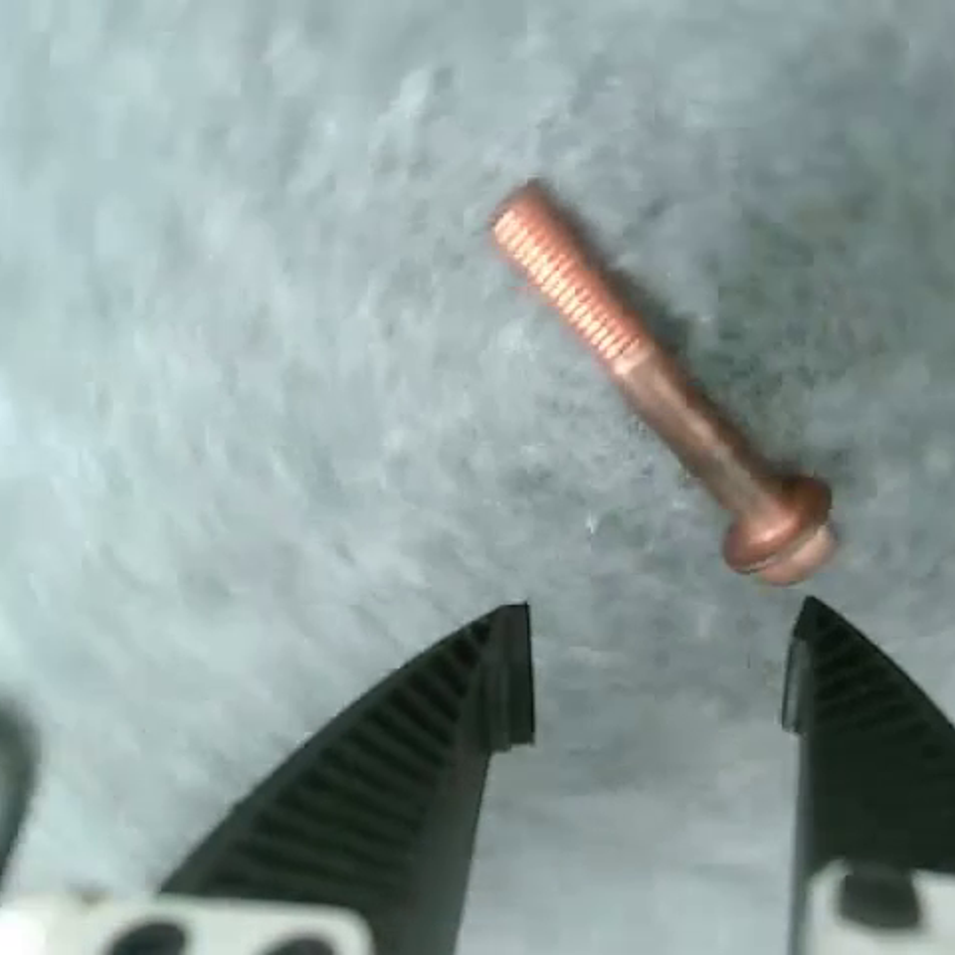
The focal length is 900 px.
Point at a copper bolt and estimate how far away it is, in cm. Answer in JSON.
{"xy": [778, 538], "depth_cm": 14.9}
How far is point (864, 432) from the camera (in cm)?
14.9
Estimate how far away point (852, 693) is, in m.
0.103
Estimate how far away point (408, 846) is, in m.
0.087
